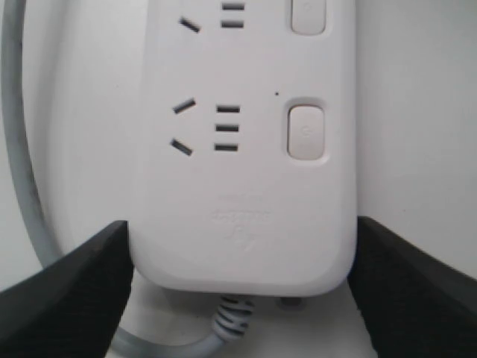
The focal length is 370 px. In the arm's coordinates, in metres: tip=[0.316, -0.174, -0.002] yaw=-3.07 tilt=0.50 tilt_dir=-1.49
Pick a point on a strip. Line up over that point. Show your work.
Strip: pixel (247, 186)
Going straight down, the gripper lands at: (242, 260)
Gap right in the picture ≈ 0.002 m
Gap up in the picture ≈ 0.023 m
Picture right, in the arm's axes = (cos(yaw), sin(yaw)) = (cos(-3.07), sin(-3.07)) = (-0.997, -0.072)
Picture up, in the arm's axes = (-sin(yaw), cos(yaw)) = (0.072, -0.997)
Move = gap right · picture right + gap up · picture up = 0.002 · (-0.997, -0.072) + 0.023 · (0.072, -0.997) = (0.000, -0.023) m
Goal = tip + move = (0.316, -0.174) + (0.000, -0.023) = (0.316, -0.197) m
Distance to move = √(0.000² + (-0.023)²) = 0.023 m
Lined up already (within 0.02 m)? 0.023 ≥ 0.02, so no
